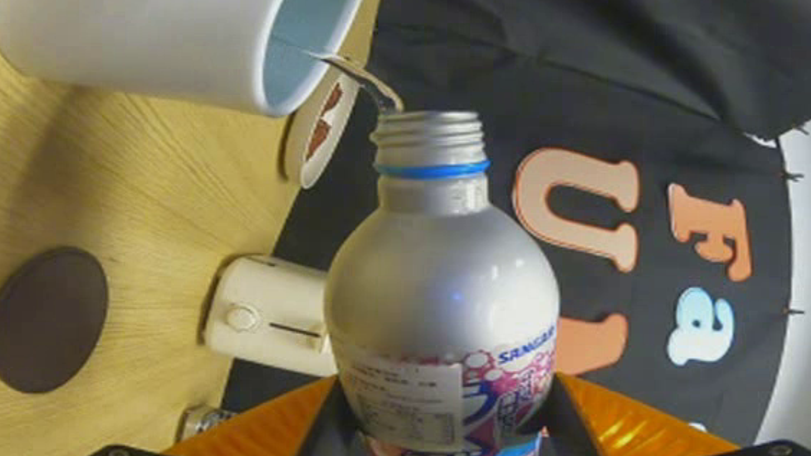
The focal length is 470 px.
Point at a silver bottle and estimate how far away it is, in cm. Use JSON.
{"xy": [440, 298], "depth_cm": 10.0}
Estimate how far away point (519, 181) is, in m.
0.938
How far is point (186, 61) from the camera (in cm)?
8.2
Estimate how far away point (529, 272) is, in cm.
11.0
